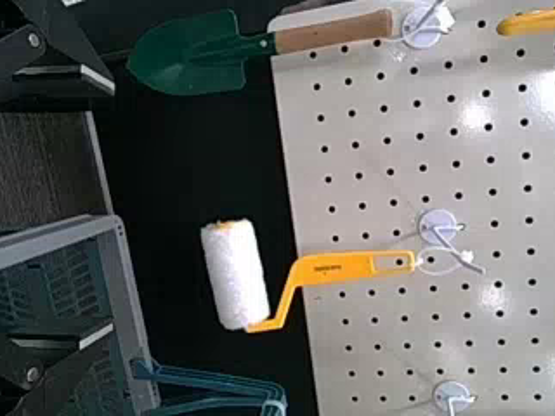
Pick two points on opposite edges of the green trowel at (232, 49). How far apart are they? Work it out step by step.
Physical size ≈ 20.6 cm
Opposite edges: (129, 66), (393, 23)
Size in the image = √((393 − 129)² + (66 − 23)²) = 267 px
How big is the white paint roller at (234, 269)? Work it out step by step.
Physical size ≈ 8.0 cm
Opposite edges: (224, 223), (247, 326)
Size in the image = √((247 − 224)² + (326 − 223)²) = 106 px
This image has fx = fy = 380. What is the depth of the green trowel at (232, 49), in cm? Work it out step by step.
Depth = focal length × physical size ÷ size in the image = 380 × 20.6 ÷ 267 = 29.3 cm
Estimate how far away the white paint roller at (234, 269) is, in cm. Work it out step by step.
Depth = focal length × physical size ÷ size in the image = 380 × 8.0 ÷ 106 = 28.7 cm
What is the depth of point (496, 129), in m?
0.314
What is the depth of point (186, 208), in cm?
46.9
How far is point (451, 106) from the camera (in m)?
0.321
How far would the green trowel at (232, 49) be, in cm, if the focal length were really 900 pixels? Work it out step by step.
Depth = focal length × physical size ÷ size in the image = 900 × 20.6 ÷ 267 = 69.4 cm
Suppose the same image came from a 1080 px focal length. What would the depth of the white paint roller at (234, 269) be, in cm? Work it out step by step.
Depth = focal length × physical size ÷ size in the image = 1080 × 8.0 ÷ 106 = 81.5 cm
